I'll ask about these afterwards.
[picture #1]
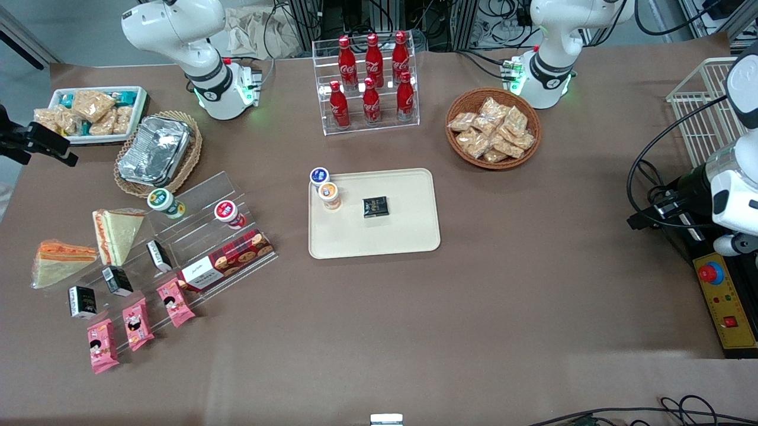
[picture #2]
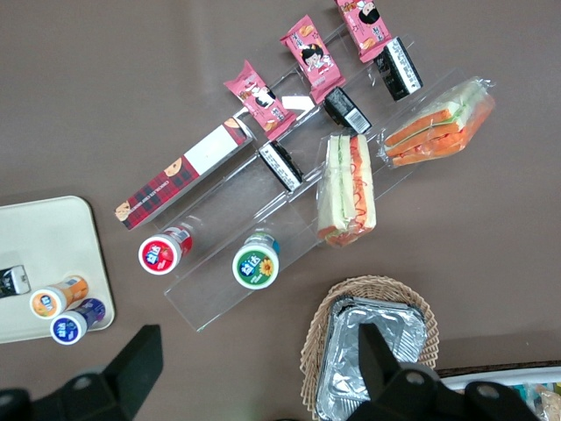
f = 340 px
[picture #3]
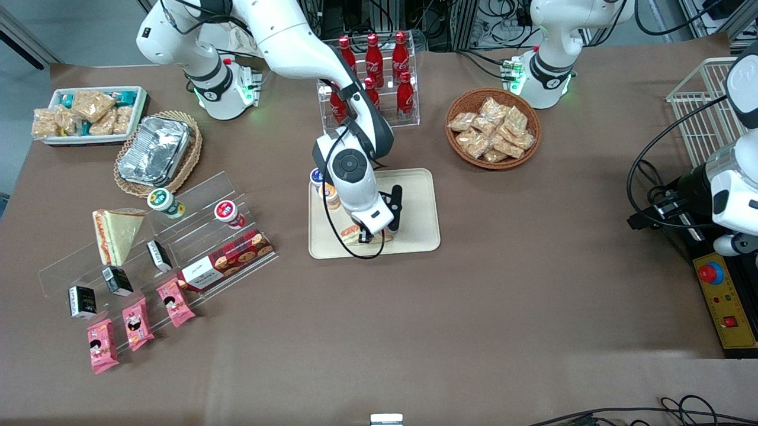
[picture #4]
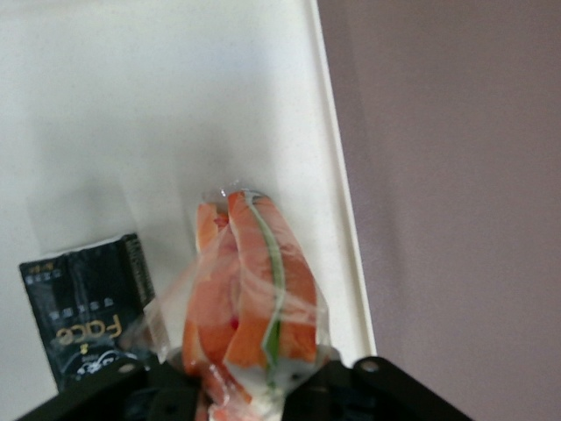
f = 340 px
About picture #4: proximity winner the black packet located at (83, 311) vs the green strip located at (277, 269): the green strip
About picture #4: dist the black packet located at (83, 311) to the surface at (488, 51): 10 inches
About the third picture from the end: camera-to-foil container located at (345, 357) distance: 23 inches
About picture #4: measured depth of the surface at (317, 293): 5 inches
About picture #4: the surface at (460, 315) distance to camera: 8 inches
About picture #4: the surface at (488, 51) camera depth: 8 inches
